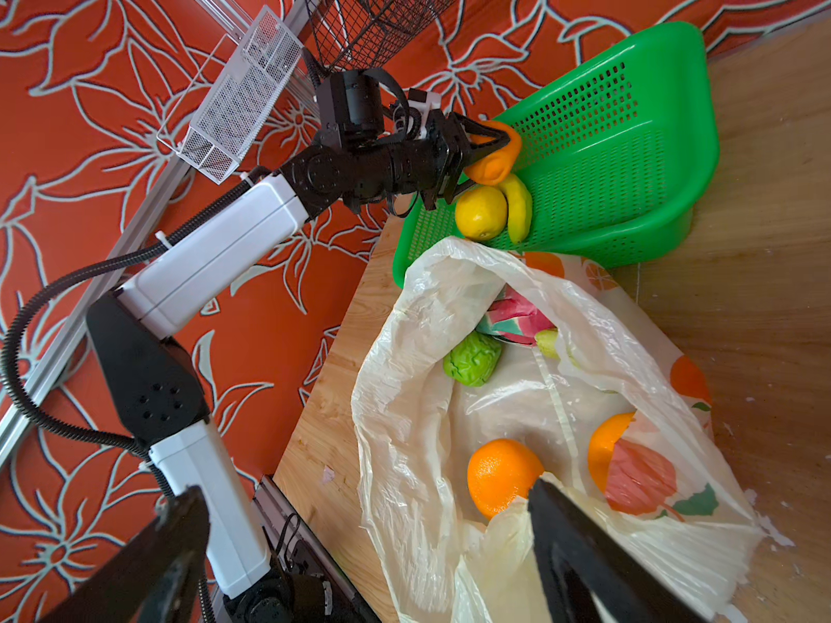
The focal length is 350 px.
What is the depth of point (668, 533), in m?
0.16
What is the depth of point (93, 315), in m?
0.27
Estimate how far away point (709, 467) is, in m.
0.16
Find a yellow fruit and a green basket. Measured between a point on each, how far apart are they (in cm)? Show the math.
Yellow fruit: pixel (480, 211), depth ≈ 50.2 cm
Green basket: pixel (618, 133), depth ≈ 46.0 cm
Difference across the image ≈ 19.0 cm
Depth difference = 50.2 - 46.0 = 4.2 cm
Total distance = sqrt(difference across the image^2 + depth difference^2) = sqrt(19.0^2 + 4.2^2) = 19.5 cm
